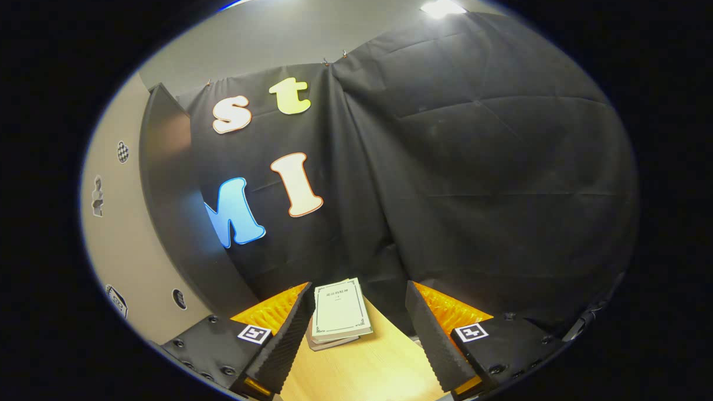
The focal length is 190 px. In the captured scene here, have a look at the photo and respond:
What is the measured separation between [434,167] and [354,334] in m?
0.67

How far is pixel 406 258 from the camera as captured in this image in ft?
2.64

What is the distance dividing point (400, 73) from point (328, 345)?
1137mm

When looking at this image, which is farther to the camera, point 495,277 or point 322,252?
point 322,252

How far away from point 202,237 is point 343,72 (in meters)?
1.05

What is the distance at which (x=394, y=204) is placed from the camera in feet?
2.56

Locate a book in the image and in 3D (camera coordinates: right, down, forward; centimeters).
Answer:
(339, 311), at (-5.3, 37.4, 46.8)

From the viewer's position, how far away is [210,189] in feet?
1.98

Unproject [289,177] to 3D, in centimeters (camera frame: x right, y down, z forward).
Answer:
(-30.2, -12.0, 80.2)

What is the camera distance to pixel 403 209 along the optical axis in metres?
0.76

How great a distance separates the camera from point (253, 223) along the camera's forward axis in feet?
2.31

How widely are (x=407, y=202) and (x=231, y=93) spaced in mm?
1045

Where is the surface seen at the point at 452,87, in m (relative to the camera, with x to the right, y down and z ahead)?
(0.318, -0.438, 0.461)

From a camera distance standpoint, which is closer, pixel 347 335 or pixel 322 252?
pixel 347 335

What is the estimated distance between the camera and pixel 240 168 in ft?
2.25

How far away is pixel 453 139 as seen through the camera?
0.54 metres

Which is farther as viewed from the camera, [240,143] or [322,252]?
[322,252]

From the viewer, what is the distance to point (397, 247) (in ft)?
2.72
